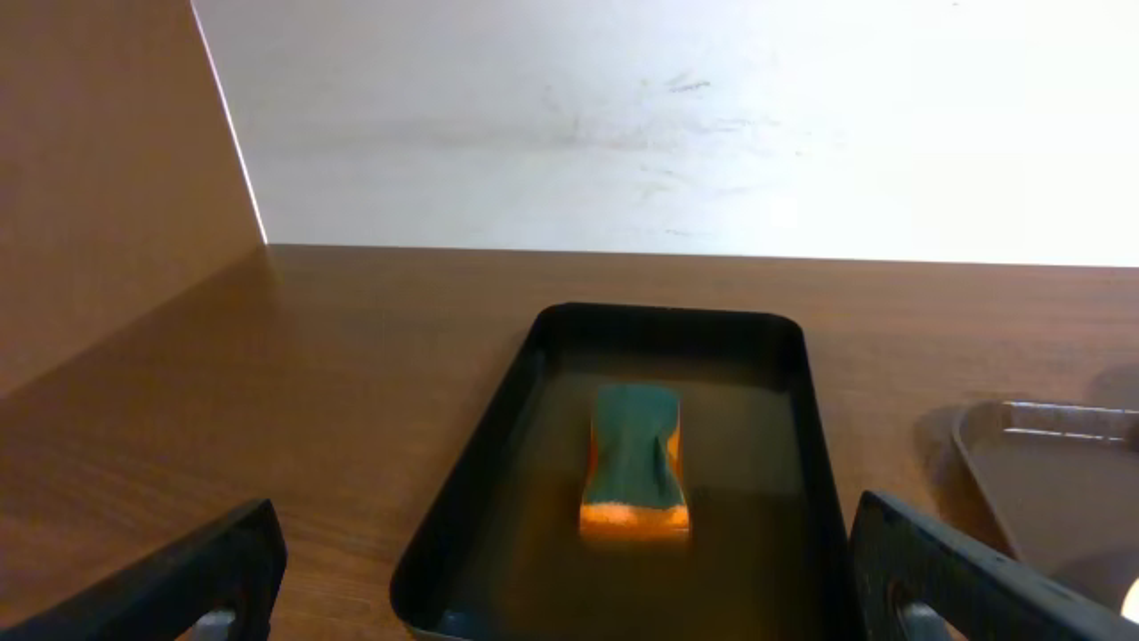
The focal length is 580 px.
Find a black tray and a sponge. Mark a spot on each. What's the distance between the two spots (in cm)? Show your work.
Black tray: at (500, 577), depth ~ 28.5 cm
Sponge: at (634, 506), depth ~ 29.7 cm
Offset in the image plane ~ 7.4 cm
Depth offset = 29.7 - 28.5 = 1.2 cm
Distance = sqrt(offset in the image plane**2 + depth offset**2) = sqrt(7.4**2 + 1.2**2) = 7.5 cm
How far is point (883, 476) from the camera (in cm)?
33.0
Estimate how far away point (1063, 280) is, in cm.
52.0
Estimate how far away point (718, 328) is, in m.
0.423
